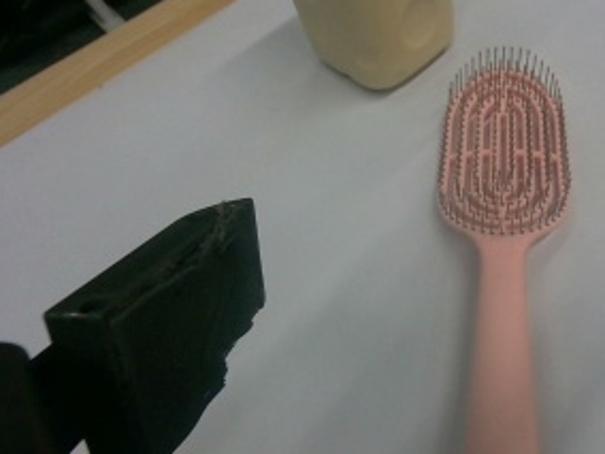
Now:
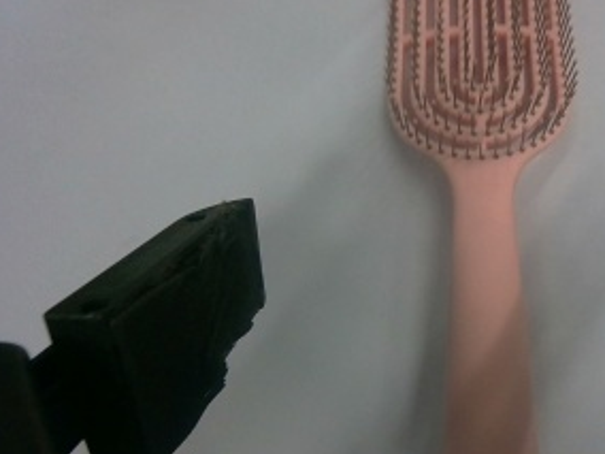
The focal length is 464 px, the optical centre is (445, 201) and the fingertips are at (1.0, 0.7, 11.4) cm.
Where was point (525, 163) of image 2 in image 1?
[534, 239]
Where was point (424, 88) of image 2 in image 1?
[463, 188]
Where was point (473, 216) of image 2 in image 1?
[494, 272]
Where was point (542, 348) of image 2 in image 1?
[551, 404]
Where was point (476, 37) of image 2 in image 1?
[501, 156]
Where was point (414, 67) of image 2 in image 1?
[456, 174]
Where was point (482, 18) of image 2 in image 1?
[506, 144]
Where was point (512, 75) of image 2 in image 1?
[526, 182]
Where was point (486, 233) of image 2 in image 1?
[503, 284]
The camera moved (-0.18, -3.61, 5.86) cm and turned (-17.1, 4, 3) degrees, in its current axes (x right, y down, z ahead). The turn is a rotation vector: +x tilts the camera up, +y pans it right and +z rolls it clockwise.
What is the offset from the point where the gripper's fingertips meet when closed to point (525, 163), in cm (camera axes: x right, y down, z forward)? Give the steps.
Same point in image 1: (534, 239)
Lens distortion: small
With the camera's turn undone = (534, 239) rotated by (17.1, -4, -3) degrees = (500, 95)
Parallax in y = 95 − 163 = -68 px
Pixels from centre = 95 − 201 = -106 px
Depth = (focal length × move down − pixels from centre × move ahead) ÷ parallax = (464 × (-3.61) − (-106) × 5.86) ÷ (-68) = (-1675.04 − (-621.16)) ÷ (-68) = -1053.88 ÷ (-68) = 15.5 cm
Right of the camera = (x − centre x) × depth ÷ focal length = (525 − 445) × 15.5 ÷ 464 = 2.7 cm
Down from the camera = (y − centre y) × depth ÷ focal length = (163 − 201) × 15.5 ÷ 464 = -1.3 cm
Offset = (right, down, depth) − fingertips = (2.7, -1.3, 15.5) − (1.0, 0.7, 11.4) = (1.7, -2.0, 4.1) cm
Would closing now pinch that exact spot? no
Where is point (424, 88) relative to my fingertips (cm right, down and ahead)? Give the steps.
Same point in image 1: (463, 188)
Lens distortion: small
With the camera's turn undone = (463, 188) rotated by (17.1, -4, -3) degrees = (426, 44)
Parallax in y = 44 − 88 = -44 px
Pixels from centre = 44 − 201 = -157 px
Depth = (focal length × move down − pixels from centre × move ahead) ÷ parallax = (464 × (-3.61) − (-157) × 5.86) ÷ (-44) = (-1675.04 − (-920.02)) ÷ (-44) = -755.02 ÷ (-44) = 17.2 cm
Right of the camera = (x − centre x) × depth ÷ focal length = (424 − 445) × 17.2 ÷ 464 = -0.8 cm
Down from the camera = (y − centre y) × depth ÷ focal length = (88 − 201) × 17.2 ÷ 464 = -4.2 cm
Offset = (right, down, depth) − fingertips = (-0.8, -4.2, 17.2) − (1.0, 0.7, 11.4) = (-1.8, -4.9, 5.8) cm
Would closing now pinch that exact spot? no
